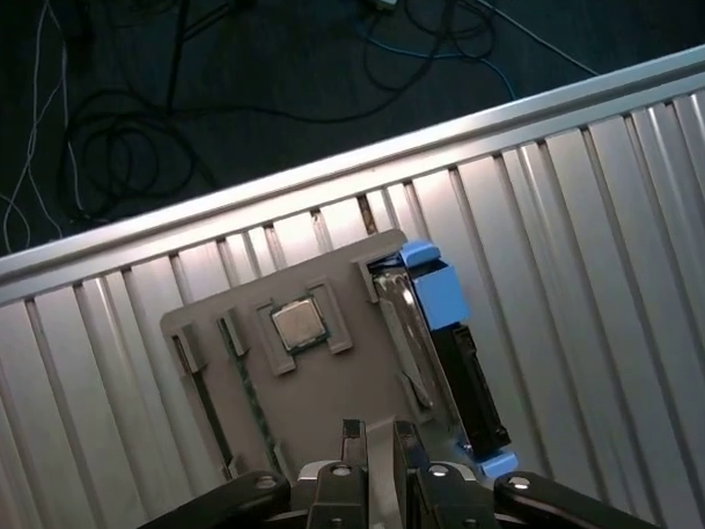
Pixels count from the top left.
Q: What's the 3D distance the grey fixture at pixel [322, 404] to the disk at pixel [450, 358], in m? Digits only.
A: 0.172
Q: Checking: how far is pixel [604, 43] from my camera right now, in m? Digits only.
A: 1.319
Q: i need the depth for the disk at pixel [450, 358]
[m] Digits only.
A: 0.222
Q: When you look at this picture and think about how far things are from the camera, which would you say is nearer, the grey fixture at pixel [322, 404] or pixel [482, 499]?
A: pixel [482, 499]
Q: What is the distance between the camera and pixel [704, 145], in m? Digits only.
A: 0.399
Q: Between pixel [147, 170] and pixel [277, 86], what's the distance, in m? Digits only.
A: 0.412
